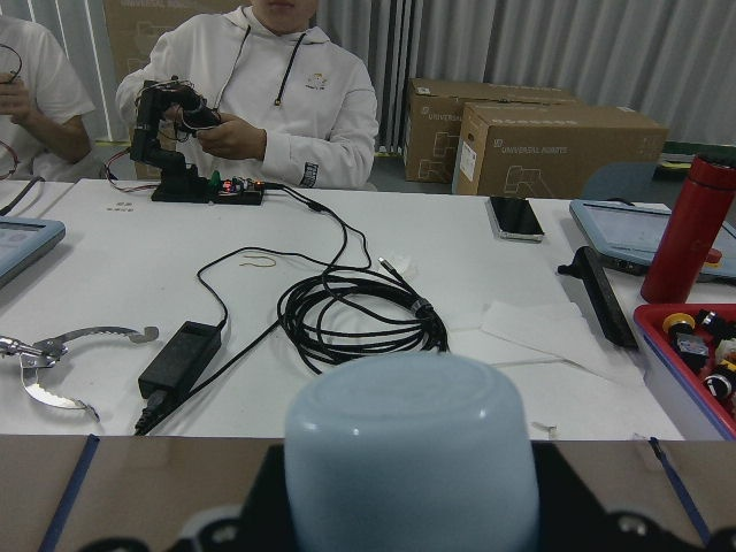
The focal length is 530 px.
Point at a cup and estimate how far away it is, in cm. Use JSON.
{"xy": [407, 447], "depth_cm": 10.4}
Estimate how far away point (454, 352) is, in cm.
67.4
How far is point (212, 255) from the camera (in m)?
0.83
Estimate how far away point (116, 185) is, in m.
1.02
